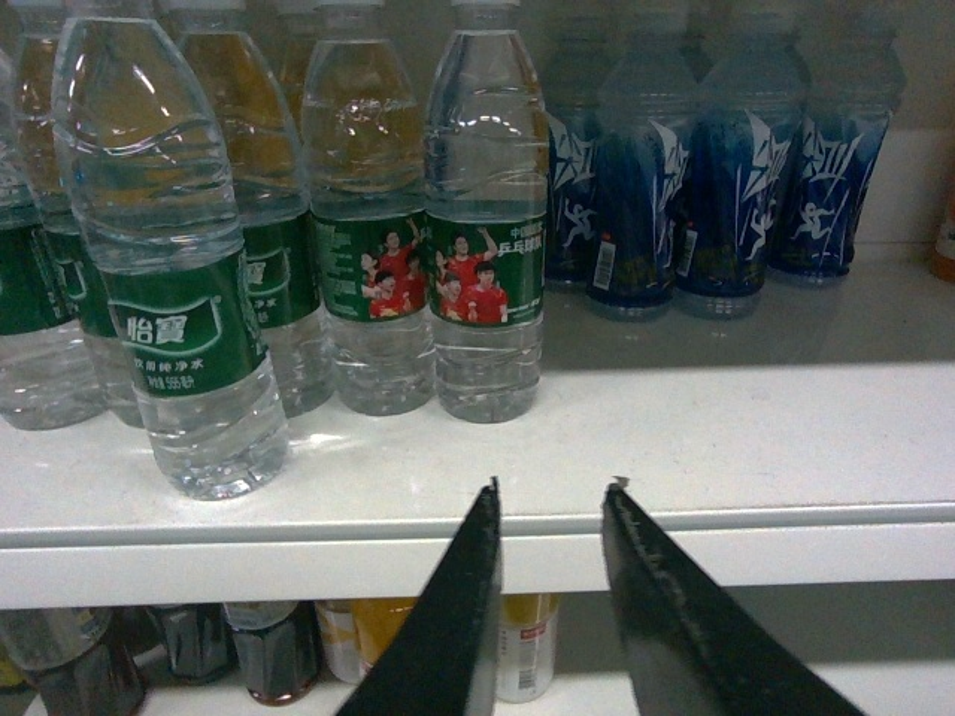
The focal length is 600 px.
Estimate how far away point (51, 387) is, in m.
0.335
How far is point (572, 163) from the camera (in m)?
0.467
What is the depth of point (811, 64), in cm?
45.2
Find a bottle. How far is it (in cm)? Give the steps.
Pixel: (485, 133)
Edges: (427, 211), (545, 211)
Apparent size = 545 - 427 = 118 px
True size ≈ 5.8 cm
Distance from the camera = focal length × true size / apparent size = 600 × 5.8 / 118 = 29.5 cm
